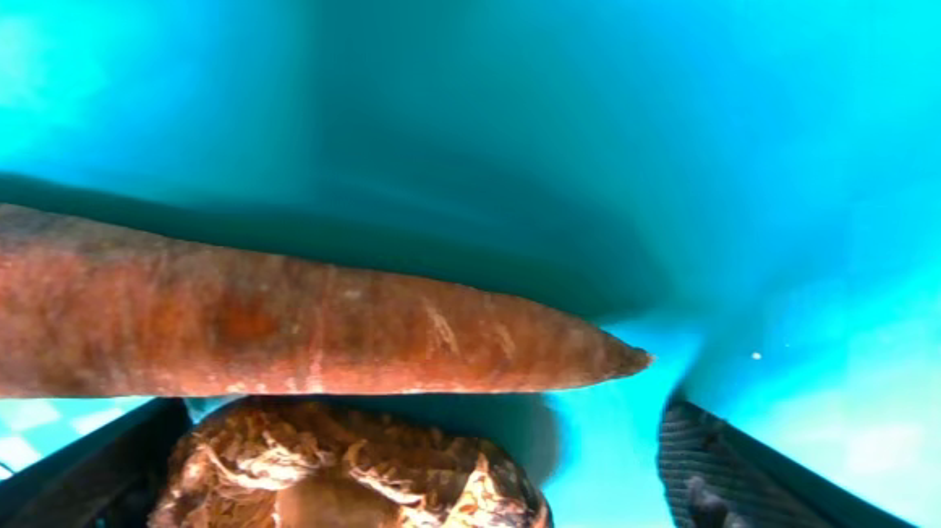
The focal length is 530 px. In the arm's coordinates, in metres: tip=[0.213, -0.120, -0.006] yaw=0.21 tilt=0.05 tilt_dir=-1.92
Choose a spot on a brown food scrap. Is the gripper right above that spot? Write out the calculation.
Brown food scrap: at (290, 464)
Where the gripper would land: (423, 416)
Offset right in the image ≈ -0.018 m
Offset up in the image ≈ 0.011 m (as if seen from straight overhead; perspective puts the point's pixel below the landing spot)
Image right, in the arm's axes = (cos(yaw), sin(yaw)) = (cos(0.21), sin(0.21)) = (0.978, 0.208)
Image up, in the arm's axes = (-sin(yaw), cos(yaw)) = (-0.208, 0.978)
Move = offset right × image right + offset up × image up = -0.018 × (0.978, 0.208) + 0.011 × (-0.208, 0.978) = (-0.020, 0.007) m
Target = tip + move = (0.213, -0.120) + (-0.020, 0.007) = (0.193, -0.113) m
Distance to move = √((-0.020)² + 0.007²) = 0.021 m
Lined up (within 0.02 m)? 0.021 ≥ 0.02, so no
